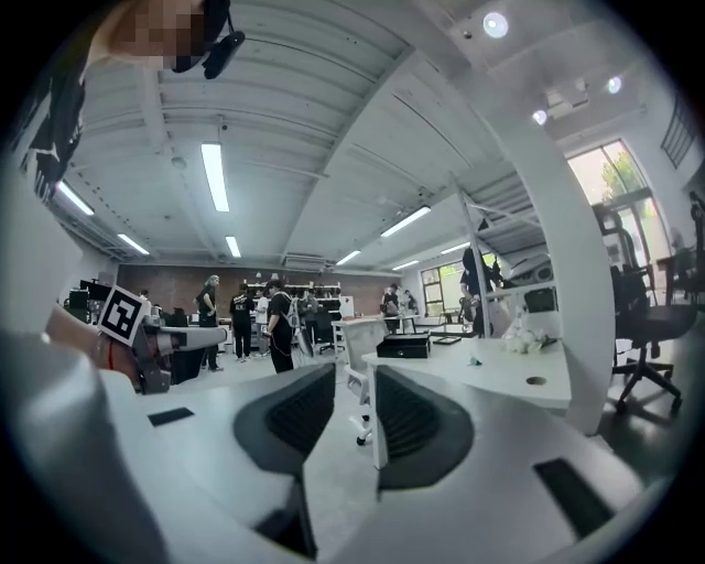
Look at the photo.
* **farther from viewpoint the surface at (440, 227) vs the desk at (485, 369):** the surface at (440, 227)
